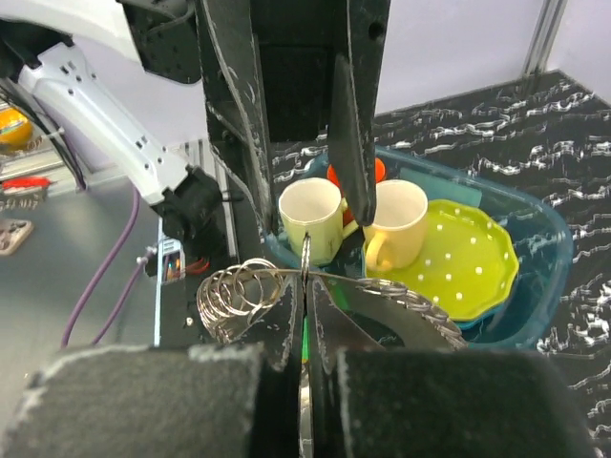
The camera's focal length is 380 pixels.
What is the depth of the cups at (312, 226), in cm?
52.7
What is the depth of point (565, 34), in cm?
76.0
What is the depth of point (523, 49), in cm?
81.7
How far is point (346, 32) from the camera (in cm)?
15.4
